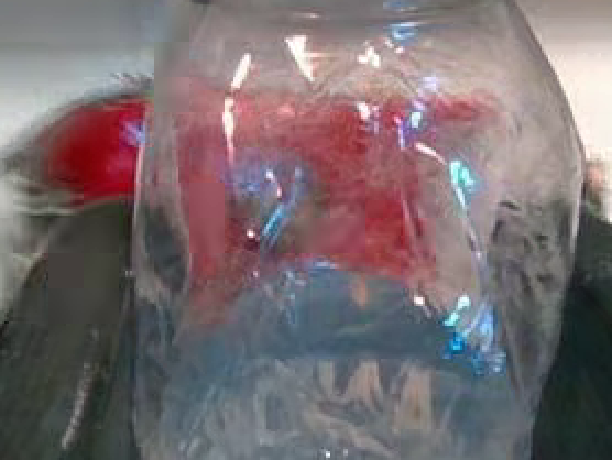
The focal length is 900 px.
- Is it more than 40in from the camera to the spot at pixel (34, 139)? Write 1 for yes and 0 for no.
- 0
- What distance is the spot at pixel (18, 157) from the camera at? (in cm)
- 49cm
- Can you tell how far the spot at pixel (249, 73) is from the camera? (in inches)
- 3in
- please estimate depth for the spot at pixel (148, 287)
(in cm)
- 8cm
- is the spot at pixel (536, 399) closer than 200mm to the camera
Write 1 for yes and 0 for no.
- 1
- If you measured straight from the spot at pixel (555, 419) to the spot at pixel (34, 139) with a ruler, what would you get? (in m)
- 0.45m
